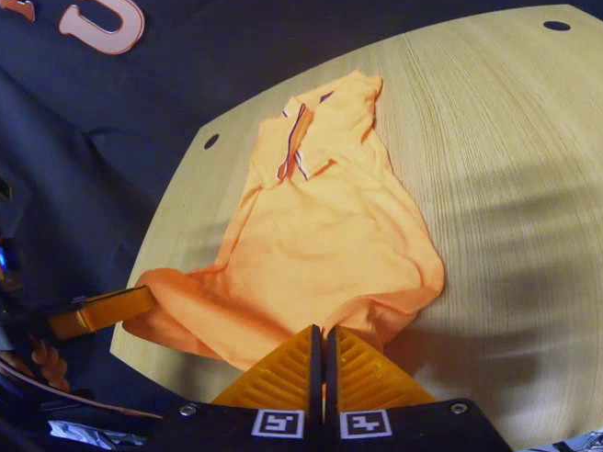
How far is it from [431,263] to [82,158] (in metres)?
0.98

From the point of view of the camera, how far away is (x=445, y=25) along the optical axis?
40.8 cm

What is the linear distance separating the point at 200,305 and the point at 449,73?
1.464ft

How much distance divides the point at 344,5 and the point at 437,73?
0.929 ft

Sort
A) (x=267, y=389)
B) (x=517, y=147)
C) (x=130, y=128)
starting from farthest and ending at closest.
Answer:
1. (x=130, y=128)
2. (x=517, y=147)
3. (x=267, y=389)

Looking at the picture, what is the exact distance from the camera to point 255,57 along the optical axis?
1.897 feet

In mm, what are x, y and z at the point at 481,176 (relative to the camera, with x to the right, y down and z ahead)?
(161, -48, 226)

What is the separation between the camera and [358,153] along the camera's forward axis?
322mm

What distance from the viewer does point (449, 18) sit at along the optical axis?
15.88 inches

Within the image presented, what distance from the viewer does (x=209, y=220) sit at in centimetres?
45.9

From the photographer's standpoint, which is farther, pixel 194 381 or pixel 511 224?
pixel 194 381

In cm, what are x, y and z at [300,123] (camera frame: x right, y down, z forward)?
(-0.3, -17.1, 41.1)

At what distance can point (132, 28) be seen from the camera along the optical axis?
0.47 meters

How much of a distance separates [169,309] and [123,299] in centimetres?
4.4

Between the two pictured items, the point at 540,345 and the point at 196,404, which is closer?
the point at 196,404

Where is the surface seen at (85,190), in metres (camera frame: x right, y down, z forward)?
(-0.737, -0.121, 0.794)

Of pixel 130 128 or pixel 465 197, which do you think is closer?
pixel 465 197

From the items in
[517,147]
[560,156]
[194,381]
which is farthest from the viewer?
[194,381]

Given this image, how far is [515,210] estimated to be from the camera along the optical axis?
192 mm

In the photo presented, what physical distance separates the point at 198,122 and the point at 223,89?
0.541 feet

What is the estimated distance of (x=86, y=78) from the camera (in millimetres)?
573

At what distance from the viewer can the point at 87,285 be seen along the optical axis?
0.95 metres

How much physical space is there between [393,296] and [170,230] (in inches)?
18.51
